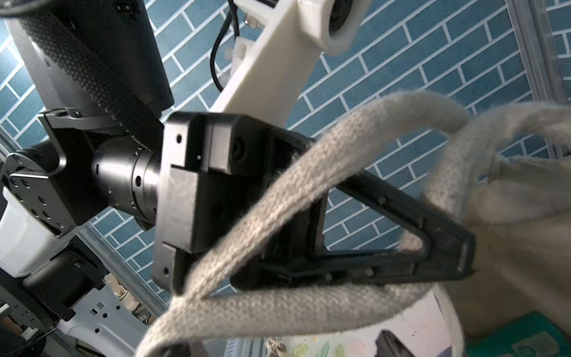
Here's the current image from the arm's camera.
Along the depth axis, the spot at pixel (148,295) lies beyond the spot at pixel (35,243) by 17.3 inches.
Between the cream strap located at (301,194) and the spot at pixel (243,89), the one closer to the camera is the cream strap located at (301,194).
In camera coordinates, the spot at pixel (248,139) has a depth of 3.6 inches.
